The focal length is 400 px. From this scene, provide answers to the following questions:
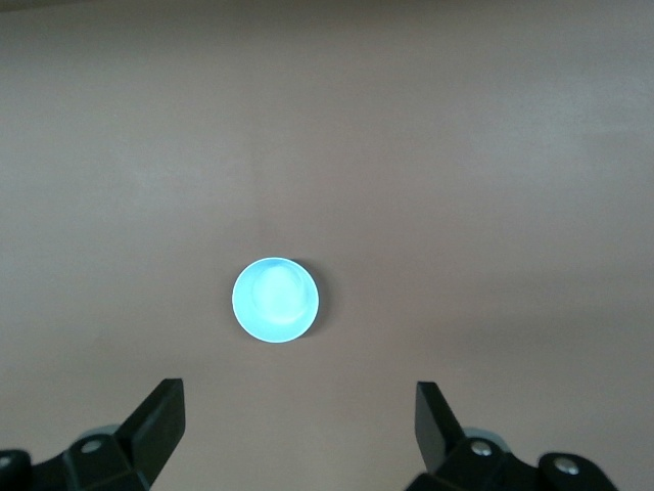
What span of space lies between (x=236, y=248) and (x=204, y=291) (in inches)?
3.23

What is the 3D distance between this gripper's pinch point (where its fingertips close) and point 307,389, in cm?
46.3

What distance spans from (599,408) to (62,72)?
930mm

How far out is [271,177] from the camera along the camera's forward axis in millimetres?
572

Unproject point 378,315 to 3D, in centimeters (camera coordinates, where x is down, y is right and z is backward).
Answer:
(10.1, 7.2, -58.3)

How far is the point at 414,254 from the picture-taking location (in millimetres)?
572

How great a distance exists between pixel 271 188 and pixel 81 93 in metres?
0.312

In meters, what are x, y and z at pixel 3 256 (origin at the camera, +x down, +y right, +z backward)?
(0.014, -0.501, -0.602)

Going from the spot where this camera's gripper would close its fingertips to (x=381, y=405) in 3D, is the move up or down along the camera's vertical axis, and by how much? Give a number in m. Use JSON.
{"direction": "down", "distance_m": 0.179}

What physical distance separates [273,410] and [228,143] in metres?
0.406

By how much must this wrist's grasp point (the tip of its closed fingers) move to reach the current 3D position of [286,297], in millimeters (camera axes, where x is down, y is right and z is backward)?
(14, -52, -419)

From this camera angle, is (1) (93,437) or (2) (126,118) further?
(2) (126,118)

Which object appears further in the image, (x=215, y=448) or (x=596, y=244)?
(x=215, y=448)

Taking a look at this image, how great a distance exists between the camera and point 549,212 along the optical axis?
55.7 centimetres

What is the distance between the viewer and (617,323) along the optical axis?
56.7 centimetres

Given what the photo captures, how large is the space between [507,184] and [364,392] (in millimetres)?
368

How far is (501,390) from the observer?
58.4 centimetres

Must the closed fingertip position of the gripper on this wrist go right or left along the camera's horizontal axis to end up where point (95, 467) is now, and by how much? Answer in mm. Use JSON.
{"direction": "left", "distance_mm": 47}

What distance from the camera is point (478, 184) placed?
55.8cm

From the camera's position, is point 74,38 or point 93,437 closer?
point 93,437

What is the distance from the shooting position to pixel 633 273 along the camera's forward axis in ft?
1.837

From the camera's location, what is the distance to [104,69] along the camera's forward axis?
0.568 metres

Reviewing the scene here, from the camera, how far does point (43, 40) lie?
56.8 centimetres

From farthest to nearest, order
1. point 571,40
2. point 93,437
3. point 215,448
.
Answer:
point 215,448 > point 571,40 > point 93,437

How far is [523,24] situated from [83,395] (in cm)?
85.1

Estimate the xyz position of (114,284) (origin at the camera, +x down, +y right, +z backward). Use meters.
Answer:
(0.057, -0.327, -0.598)

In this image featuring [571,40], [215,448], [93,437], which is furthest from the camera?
[215,448]
